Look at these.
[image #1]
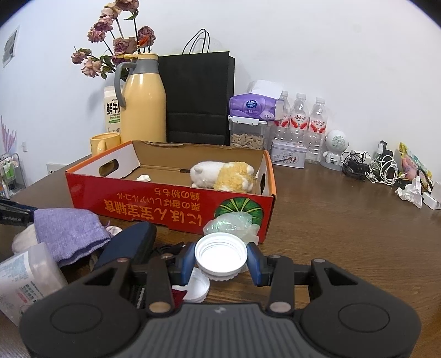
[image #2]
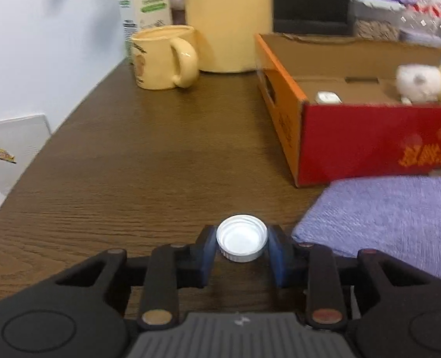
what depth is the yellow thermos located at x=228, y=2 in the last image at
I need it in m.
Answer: 0.353
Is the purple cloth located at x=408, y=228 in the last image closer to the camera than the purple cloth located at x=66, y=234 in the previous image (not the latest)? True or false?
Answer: true
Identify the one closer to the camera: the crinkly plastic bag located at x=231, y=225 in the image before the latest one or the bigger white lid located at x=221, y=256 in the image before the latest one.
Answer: bigger white lid
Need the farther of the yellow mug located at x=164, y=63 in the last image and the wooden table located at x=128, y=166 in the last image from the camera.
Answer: yellow mug
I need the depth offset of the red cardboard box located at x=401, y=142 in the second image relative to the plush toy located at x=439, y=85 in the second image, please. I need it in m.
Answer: -0.097
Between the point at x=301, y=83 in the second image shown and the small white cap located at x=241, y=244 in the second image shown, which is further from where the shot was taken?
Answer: point at x=301, y=83 in the second image shown
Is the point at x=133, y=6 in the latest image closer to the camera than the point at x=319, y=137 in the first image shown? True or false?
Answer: true
